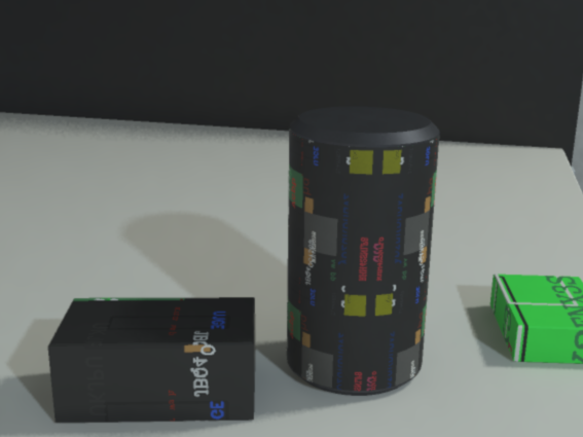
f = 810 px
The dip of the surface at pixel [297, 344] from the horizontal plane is 90°.
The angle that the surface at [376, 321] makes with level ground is 90°.
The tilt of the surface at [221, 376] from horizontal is 90°.
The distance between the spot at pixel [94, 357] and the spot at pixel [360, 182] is 13.1 centimetres.
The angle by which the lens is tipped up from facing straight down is 72°.
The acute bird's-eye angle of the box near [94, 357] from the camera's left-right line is 2°.
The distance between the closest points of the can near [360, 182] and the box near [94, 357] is 1.5 centimetres.
